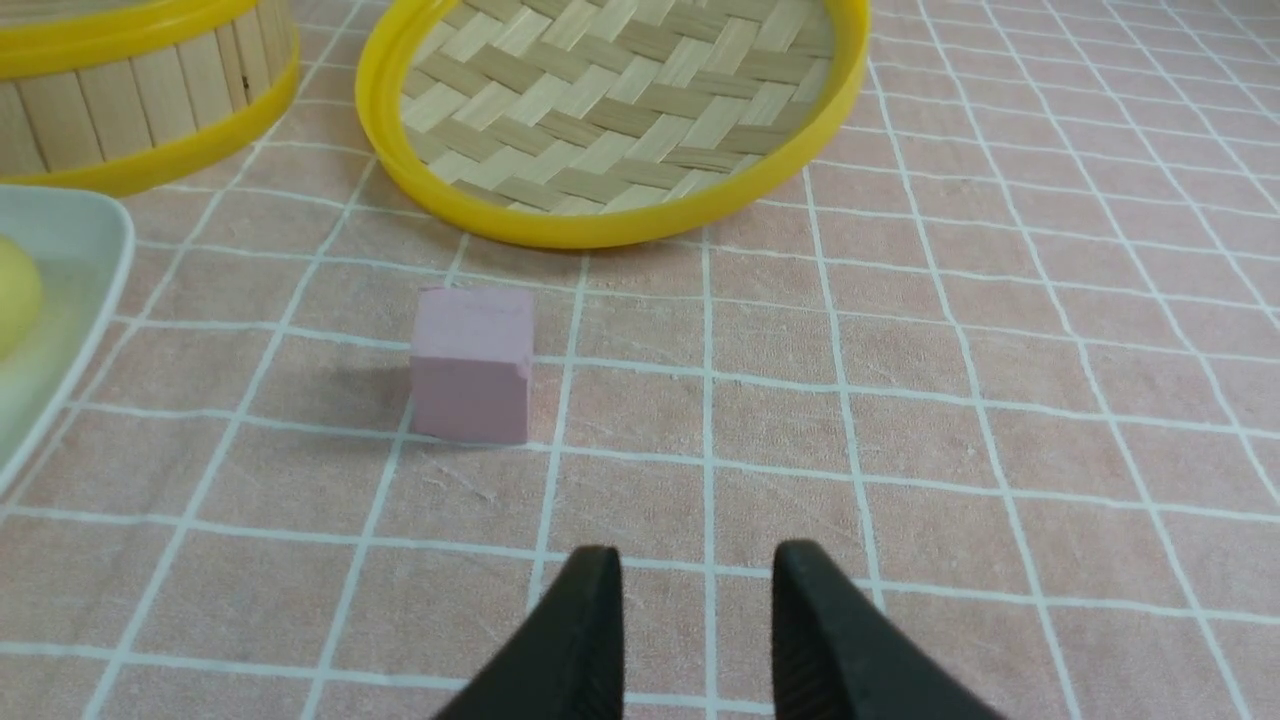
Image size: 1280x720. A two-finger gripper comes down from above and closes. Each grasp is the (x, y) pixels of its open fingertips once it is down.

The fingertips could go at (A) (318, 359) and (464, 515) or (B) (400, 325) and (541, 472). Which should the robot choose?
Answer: B

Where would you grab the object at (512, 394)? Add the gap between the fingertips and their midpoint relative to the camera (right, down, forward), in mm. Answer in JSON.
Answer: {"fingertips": [[386, 383], [567, 393]], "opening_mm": 56, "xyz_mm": [-57, 4, 285]}

